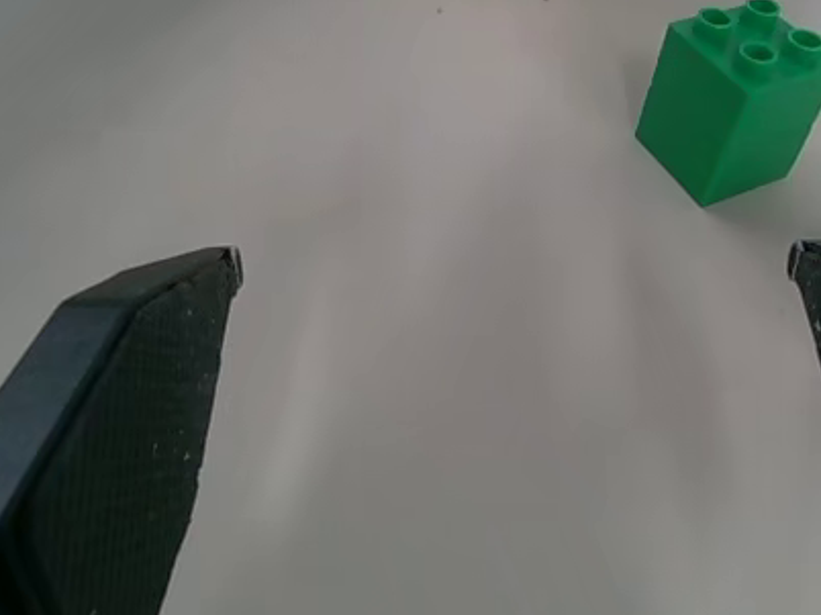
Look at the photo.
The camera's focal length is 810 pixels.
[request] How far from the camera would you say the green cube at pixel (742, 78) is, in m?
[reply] approx. 0.199 m
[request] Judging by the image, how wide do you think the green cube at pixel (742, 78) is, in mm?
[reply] approx. 44 mm
